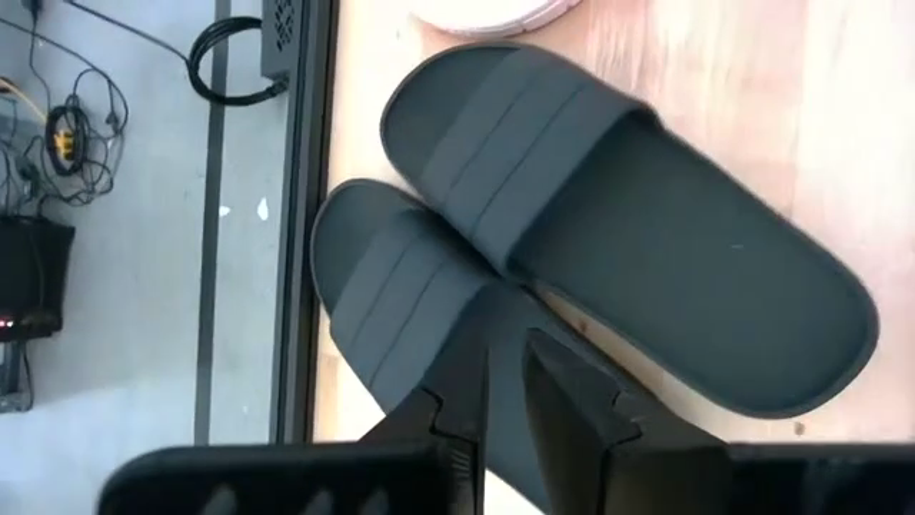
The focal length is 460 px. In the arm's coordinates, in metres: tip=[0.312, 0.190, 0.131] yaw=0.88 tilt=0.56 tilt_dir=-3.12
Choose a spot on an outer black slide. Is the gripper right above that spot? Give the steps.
Outer black slide: at (393, 299)
Going straight down, the gripper lands at: (584, 314)
Error right in the picture ≈ -0.077 m
Error up in the picture ≈ 0.009 m
Picture right, in the arm's axes = (cos(yaw), sin(yaw)) = (cos(0.88), sin(0.88)) = (0.637, 0.771)
Picture up, in the arm's axes = (-sin(yaw), cos(yaw)) = (-0.771, 0.637)
Move = error right × picture right + error up × picture up = -0.077 × (0.637, 0.771) + 0.009 × (-0.771, 0.637) = (-0.056, -0.054) m
Goal = tip + move = (0.312, 0.190) + (-0.056, -0.054) = (0.256, 0.136) m
Distance to move = √((-0.056)² + (-0.054)²) = 0.078 m
Lined up (within 0.02 m)? 0.078 ≥ 0.02, so no
